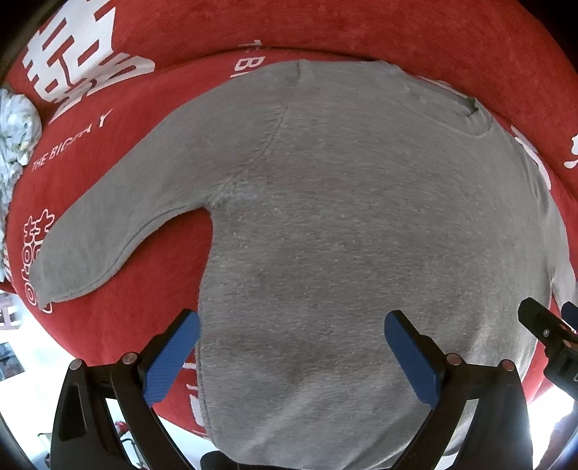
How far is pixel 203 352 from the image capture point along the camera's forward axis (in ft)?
0.44

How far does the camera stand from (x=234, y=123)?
0.17 m

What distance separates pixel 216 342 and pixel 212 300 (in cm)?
2.9

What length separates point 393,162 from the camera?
146mm

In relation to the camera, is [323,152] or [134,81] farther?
[134,81]

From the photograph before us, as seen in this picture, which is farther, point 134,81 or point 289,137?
point 134,81

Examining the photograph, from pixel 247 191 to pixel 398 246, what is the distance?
107 mm

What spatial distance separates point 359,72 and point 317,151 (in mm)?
120

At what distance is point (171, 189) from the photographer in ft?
0.53

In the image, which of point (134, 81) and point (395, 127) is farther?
point (134, 81)

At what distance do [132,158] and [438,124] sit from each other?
0.30m

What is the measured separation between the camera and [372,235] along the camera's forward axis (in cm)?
13.8

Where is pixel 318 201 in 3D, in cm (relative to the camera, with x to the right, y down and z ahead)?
(1.9, -2.8, 14.3)

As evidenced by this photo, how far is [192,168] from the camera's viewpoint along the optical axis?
16.1cm

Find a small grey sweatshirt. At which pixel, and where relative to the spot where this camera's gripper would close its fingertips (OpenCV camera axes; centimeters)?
(343, 224), offset (3.5, -4.8, 1.0)

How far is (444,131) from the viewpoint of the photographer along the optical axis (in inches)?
5.88

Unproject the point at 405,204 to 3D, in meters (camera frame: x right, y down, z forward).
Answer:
(0.080, -0.028, 0.139)

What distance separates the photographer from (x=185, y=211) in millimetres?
154

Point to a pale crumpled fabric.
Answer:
[14,137]
